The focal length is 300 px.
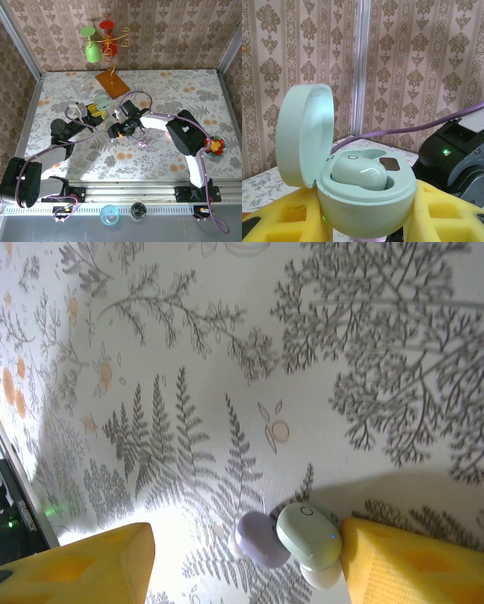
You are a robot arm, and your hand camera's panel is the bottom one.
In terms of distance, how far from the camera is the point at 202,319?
0.400ft

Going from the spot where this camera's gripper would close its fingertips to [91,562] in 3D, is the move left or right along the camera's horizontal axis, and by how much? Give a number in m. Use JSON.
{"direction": "left", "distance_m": 0.037}

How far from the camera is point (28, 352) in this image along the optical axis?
26.4 centimetres

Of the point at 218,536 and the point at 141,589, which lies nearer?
the point at 141,589

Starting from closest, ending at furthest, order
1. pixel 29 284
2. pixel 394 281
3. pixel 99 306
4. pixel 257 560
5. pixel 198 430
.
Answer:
pixel 394 281, pixel 257 560, pixel 198 430, pixel 99 306, pixel 29 284

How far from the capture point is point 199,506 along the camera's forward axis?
5.43 inches

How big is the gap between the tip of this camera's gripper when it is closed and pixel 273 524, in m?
0.017

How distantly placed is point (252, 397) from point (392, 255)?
0.060 m

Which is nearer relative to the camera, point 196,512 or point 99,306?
point 196,512

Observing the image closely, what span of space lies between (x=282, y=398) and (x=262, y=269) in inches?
1.77

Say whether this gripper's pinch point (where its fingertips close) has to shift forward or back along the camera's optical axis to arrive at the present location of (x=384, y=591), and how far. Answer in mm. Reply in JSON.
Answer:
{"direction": "back", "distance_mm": 27}

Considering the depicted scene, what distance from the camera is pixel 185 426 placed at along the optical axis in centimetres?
13.8

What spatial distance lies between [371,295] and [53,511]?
31.3 centimetres

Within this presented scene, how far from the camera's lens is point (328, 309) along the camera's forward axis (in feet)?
0.291

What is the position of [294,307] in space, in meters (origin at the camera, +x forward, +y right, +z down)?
(0.095, 0.016, -0.038)

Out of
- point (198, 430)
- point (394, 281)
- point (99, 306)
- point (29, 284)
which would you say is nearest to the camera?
point (394, 281)

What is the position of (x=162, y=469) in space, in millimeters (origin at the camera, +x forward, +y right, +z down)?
(154, -43, 24)

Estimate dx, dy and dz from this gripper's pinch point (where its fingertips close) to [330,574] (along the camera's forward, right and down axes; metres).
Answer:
(0.001, 0.027, 0.013)

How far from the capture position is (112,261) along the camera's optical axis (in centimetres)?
16.0

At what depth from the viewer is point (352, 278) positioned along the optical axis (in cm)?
8.3

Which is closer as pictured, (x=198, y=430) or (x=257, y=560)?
(x=257, y=560)

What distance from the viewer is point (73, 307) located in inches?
7.74

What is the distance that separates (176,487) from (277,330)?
0.091 metres

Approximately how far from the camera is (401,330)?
77 millimetres

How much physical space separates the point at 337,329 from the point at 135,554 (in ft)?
0.281

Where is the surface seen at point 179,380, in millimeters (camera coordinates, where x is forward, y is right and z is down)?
(136, -30, -19)

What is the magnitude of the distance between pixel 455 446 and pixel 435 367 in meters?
0.020
